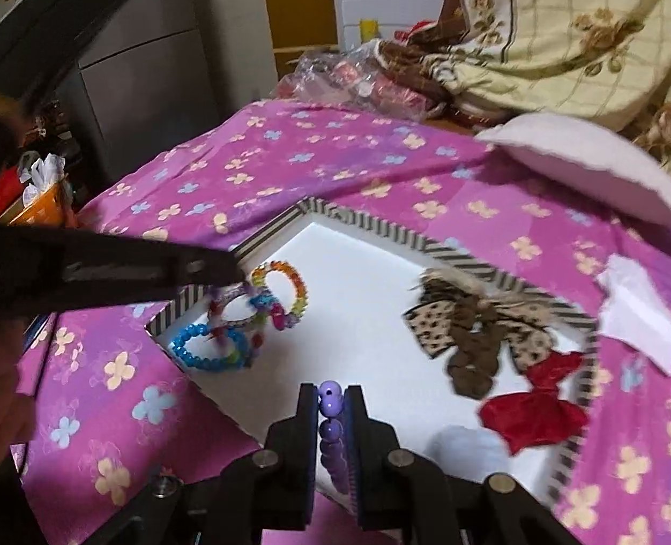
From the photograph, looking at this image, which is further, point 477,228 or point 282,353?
point 477,228

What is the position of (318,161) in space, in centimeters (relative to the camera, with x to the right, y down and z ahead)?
(-2.7, -18.8, 53.2)

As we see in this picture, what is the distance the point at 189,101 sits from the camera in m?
1.192

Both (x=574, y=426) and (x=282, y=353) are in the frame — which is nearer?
(x=574, y=426)

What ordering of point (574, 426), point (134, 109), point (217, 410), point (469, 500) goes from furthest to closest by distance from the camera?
point (134, 109) → point (217, 410) → point (574, 426) → point (469, 500)

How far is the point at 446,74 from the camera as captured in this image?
2.304 feet

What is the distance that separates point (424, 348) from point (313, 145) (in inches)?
17.97

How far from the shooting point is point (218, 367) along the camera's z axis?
0.823ft

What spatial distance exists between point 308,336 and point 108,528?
9.19 inches

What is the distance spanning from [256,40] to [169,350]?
152.3 cm

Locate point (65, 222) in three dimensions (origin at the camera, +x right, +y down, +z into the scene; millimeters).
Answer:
(-438, -98, 400)

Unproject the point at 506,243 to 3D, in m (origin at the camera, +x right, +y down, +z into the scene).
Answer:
(0.202, -0.039, 0.351)

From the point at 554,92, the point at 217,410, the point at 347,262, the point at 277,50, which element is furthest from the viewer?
the point at 277,50

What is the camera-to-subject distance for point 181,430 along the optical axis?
0.216 metres

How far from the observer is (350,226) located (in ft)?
1.168

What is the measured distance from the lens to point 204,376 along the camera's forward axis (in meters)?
0.250

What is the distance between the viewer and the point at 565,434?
161 millimetres

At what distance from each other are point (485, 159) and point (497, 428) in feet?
1.516

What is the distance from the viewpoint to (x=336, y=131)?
2.078 feet

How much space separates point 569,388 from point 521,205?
0.945ft

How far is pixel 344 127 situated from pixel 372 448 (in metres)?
0.671

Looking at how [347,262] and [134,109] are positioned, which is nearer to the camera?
[347,262]

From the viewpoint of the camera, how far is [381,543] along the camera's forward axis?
0.152m
